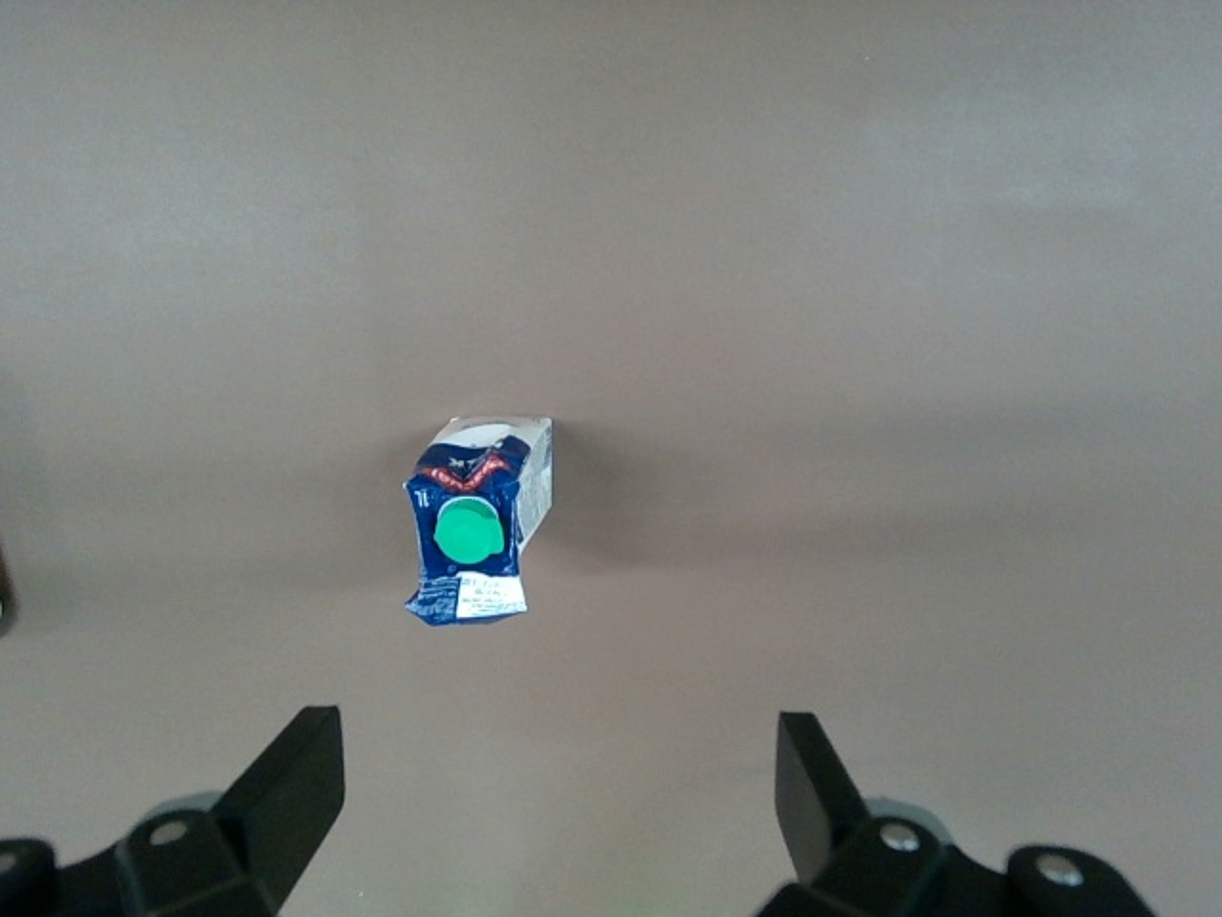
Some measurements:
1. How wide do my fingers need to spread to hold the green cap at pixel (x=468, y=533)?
around 3.4 cm
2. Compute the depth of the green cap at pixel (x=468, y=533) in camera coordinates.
around 37.2 cm
